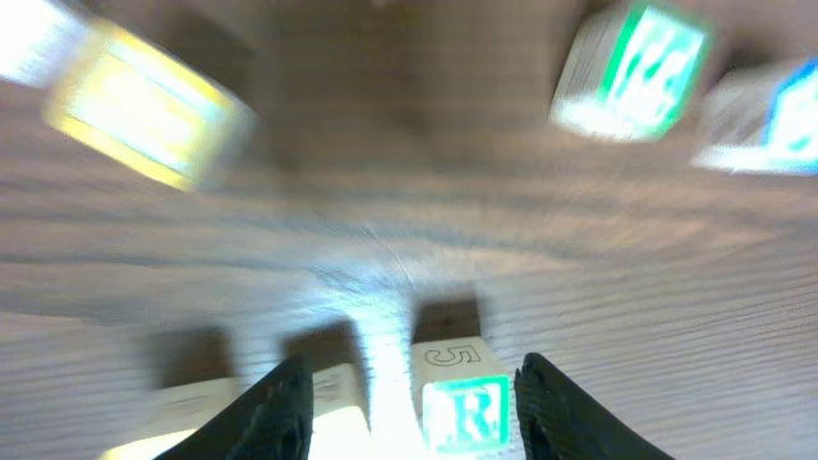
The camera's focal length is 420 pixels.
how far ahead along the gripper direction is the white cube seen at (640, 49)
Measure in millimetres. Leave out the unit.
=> 64
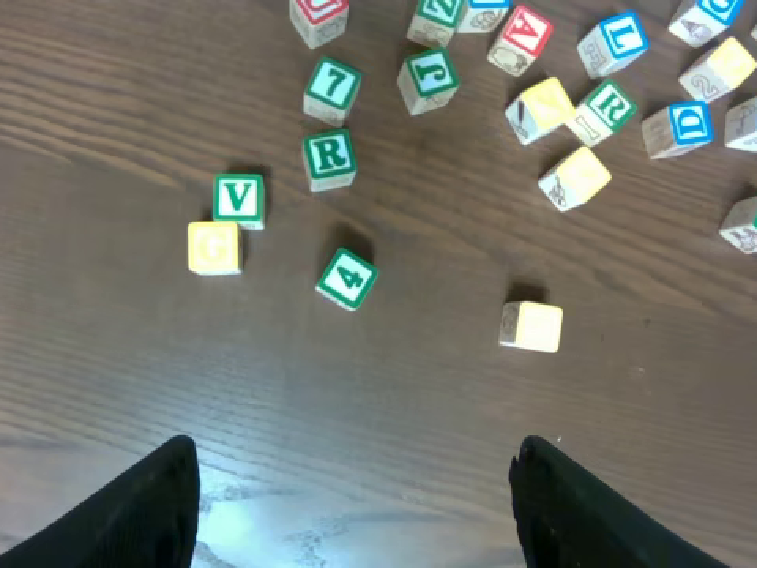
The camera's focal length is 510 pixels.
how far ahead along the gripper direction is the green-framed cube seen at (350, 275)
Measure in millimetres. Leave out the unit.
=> 226
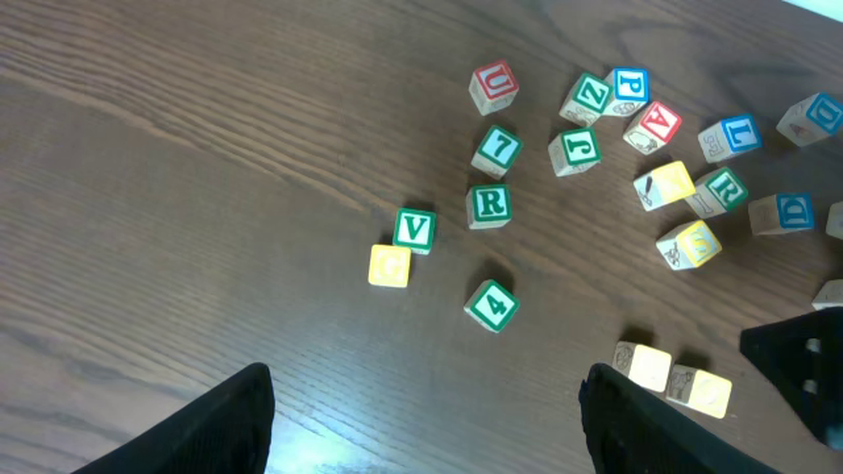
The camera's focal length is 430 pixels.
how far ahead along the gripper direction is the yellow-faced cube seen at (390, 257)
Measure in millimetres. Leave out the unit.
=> 220
